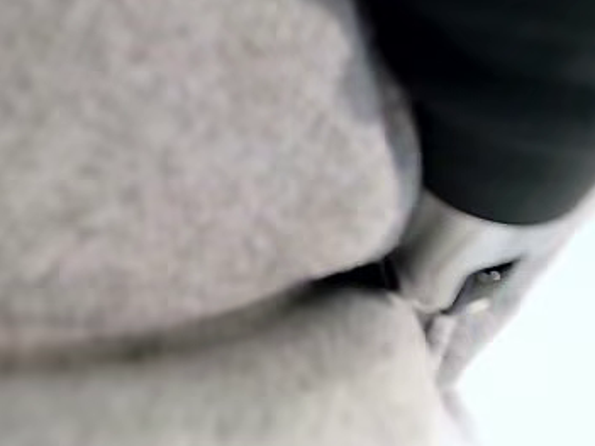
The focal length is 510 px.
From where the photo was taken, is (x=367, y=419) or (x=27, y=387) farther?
(x=367, y=419)

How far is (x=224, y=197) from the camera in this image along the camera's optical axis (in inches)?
2.76

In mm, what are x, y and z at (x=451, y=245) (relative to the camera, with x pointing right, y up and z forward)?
(25, -3, 83)

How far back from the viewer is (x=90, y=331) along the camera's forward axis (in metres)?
0.07

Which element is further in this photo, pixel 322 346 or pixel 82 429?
pixel 322 346

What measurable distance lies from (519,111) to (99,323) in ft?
0.19

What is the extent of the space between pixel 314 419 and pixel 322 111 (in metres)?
0.04

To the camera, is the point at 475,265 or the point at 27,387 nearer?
the point at 27,387

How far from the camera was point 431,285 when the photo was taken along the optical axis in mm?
92

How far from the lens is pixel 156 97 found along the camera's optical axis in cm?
5.7

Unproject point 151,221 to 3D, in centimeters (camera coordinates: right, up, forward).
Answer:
(-1.9, 0.0, 6.6)

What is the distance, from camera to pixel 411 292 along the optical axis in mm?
94

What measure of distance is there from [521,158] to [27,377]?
0.220 feet

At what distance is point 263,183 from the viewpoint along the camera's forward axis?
0.233ft

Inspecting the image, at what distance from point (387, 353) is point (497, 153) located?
0.04 metres

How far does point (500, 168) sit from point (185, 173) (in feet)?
0.14

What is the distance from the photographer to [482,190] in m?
0.07

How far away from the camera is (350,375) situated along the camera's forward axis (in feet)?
0.27

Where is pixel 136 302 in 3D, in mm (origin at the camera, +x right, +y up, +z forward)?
(-21, -10, 68)

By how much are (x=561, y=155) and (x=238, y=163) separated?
1.67 inches

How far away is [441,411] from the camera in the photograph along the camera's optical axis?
0.09 meters
